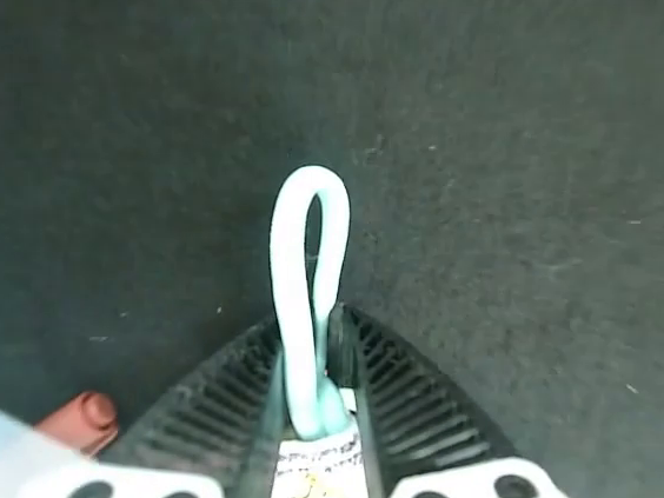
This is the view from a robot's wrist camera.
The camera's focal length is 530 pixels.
From where this photo was taken, how far away is pixel (104, 18) in inches?
Answer:
6.0
From where this photo was taken, how far away is the black cloth table cover at (532, 125) in inches?
Answer:
6.1
From where this photo was taken, how far away is pixel (588, 227) in inches?
Answer:
6.2
From where this photo was taken, how far away is pixel (128, 184) in inches?
Answer:
6.2
From where this photo was taken, how far away is pixel (310, 118) in inches?
Answer:
6.1
From where this photo was taken, how far away is pixel (651, 389) in inches?
Answer:
6.5
What depth does the camera see pixel (638, 99) at in inches?
Answer:
6.0
Find the distance between pixel (95, 473) and the camera. In inches, please.
Answer:
3.1
